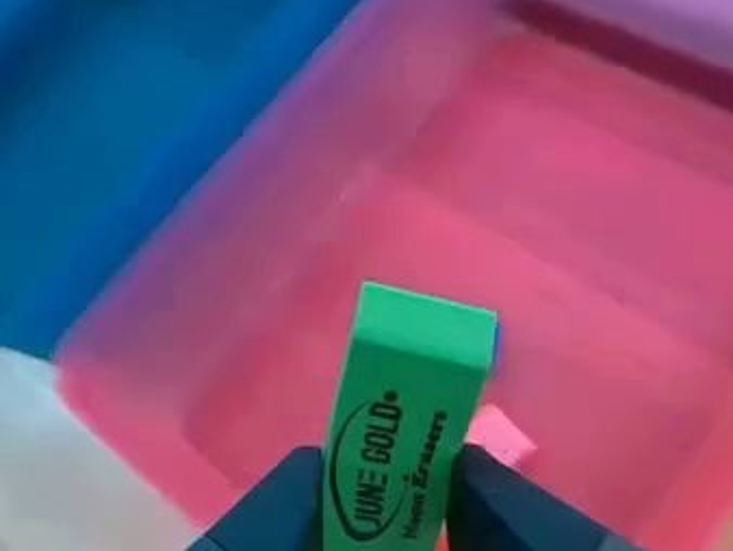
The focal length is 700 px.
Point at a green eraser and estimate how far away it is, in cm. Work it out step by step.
Pixel: (404, 441)
Edge pixels: (329, 431), (453, 460)
Size in pixels = √((453 − 329)² + (460 − 431)²) = 127 px
Real size ≈ 1.7 cm
Distance = focal length × real size / size in pixels = 700 × 1.7 / 127 = 9.4 cm
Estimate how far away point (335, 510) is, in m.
0.100
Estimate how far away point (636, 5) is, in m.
0.277
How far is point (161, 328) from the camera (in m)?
0.278
